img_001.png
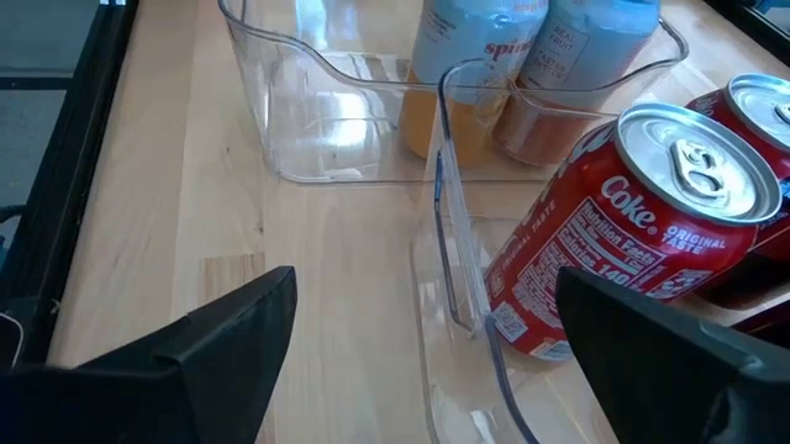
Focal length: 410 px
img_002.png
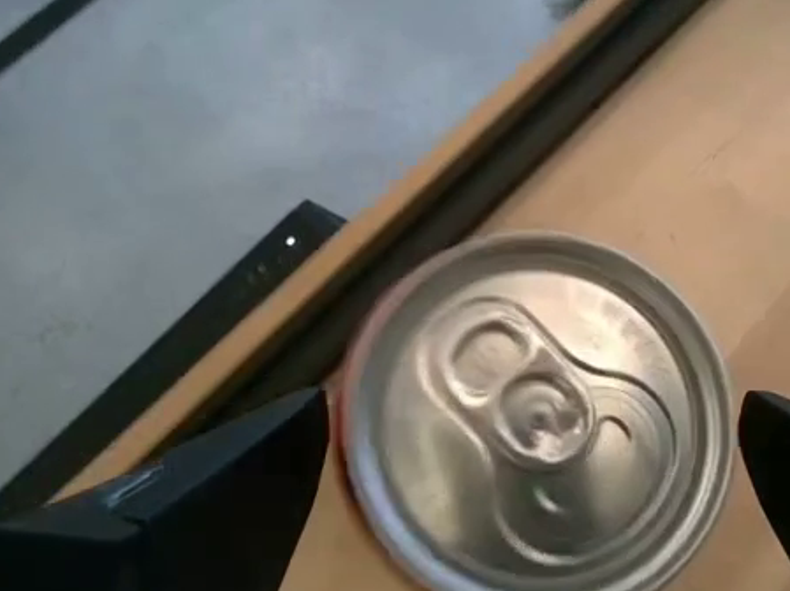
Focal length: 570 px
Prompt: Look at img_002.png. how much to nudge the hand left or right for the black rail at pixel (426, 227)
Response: 2.4 centimetres left

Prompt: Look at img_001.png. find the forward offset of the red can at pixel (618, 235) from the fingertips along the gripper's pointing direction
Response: 3.7 centimetres

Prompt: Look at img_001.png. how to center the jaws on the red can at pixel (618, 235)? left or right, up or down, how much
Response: 6.8 centimetres right / 0.2 centimetres up

